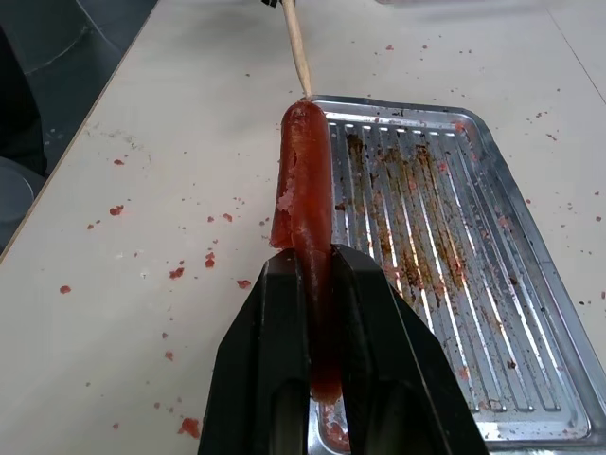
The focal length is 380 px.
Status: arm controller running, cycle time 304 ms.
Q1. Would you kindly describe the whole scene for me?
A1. A black gripper is holding a red sausage, with a thin wooden stick at its far end. A ridged metal tray lies on a pale table beside and beneath it. Small reddish crumbs are scattered over the table, and there are brown stains on the tray.

Q2. What distance separates the spot at column 187, row 54 from the camera? [centimetres] Use a full sentence.
A2. The spot at column 187, row 54 sits 29.1cm from the camera.

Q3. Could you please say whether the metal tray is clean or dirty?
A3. The metal tray is dirty.

Q4. Tell me which of the spot at column 229, row 146 and the spot at column 262, row 354 sits nearer to the lens. Use a full sentence.
A4. Of the spot at column 229, row 146 and the spot at column 262, row 354, nearest the camera position is the spot at column 262, row 354.

Q5. distance from the spot at column 187, row 54 to the reddish-brown sausage @ column 304, row 180? [centimetres] Use a full sentence.
A5. The actual distance between the spot at column 187, row 54 and the reddish-brown sausage @ column 304, row 180 is close to 24.0cm.

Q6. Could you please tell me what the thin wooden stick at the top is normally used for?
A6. Holding or skewering food

Q7. distance from camera to the reddish-brown sausage @ column 304, row 180? [centimetres] Use a full sentence.
A7. Measured from the camera, the reddish-brown sausage @ column 304, row 180 is 10.4cm away.

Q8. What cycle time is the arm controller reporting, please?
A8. The reported cycle time is 304 ms.

